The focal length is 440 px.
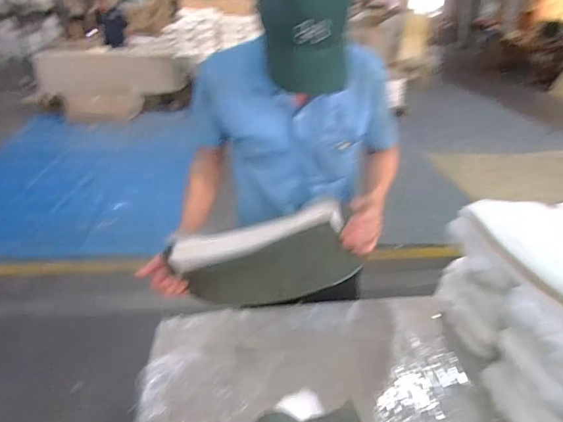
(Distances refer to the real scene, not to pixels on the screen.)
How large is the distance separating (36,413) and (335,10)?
6.603 feet

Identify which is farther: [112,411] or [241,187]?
[112,411]

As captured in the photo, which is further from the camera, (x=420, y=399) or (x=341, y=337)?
(x=341, y=337)

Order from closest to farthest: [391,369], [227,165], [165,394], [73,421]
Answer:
1. [165,394]
2. [391,369]
3. [227,165]
4. [73,421]

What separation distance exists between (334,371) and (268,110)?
595 mm

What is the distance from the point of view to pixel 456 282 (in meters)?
1.052

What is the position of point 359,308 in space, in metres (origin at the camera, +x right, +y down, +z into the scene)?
(0.199, 0.250, 1.139)

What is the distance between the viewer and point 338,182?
1.035m

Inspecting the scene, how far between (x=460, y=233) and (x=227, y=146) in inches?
22.47

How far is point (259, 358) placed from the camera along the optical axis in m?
1.008

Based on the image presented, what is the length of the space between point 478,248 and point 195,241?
595mm

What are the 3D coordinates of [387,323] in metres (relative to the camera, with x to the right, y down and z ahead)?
(0.267, 0.283, 1.118)

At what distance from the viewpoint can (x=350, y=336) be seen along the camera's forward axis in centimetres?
102.3

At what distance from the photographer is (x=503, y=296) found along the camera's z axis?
33.66 inches

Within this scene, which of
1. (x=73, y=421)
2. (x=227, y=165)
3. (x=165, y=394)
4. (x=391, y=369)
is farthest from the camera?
(x=73, y=421)

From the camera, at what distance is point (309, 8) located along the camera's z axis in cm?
70.3

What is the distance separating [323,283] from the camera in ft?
3.497

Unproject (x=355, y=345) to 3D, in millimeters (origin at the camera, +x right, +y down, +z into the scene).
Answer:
(167, 303, 1003)

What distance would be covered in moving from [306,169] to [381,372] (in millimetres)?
484

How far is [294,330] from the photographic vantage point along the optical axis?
41.74 inches

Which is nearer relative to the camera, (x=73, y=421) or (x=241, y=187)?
(x=241, y=187)

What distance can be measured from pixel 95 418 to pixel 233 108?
1.571m

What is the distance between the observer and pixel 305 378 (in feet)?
3.199
